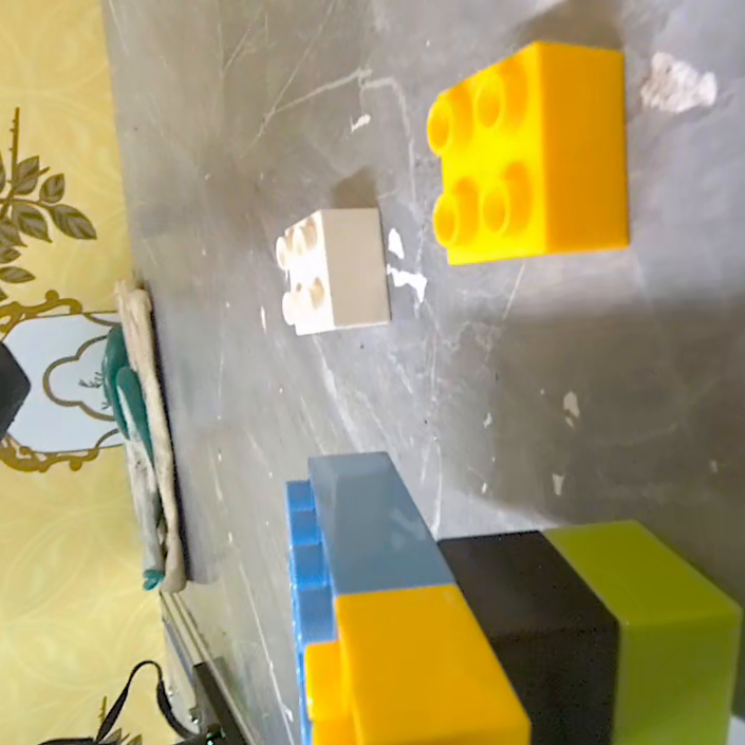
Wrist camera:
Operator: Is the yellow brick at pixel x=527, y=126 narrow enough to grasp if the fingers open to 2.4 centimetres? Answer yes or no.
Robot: no
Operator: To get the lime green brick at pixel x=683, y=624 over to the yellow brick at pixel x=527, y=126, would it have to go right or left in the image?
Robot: left
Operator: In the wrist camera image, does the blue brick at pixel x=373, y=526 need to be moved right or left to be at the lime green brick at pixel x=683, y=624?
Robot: right
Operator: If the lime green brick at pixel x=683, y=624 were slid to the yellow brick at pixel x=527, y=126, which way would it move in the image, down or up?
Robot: up
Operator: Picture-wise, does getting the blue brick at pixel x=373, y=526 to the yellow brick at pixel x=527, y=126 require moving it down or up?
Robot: up
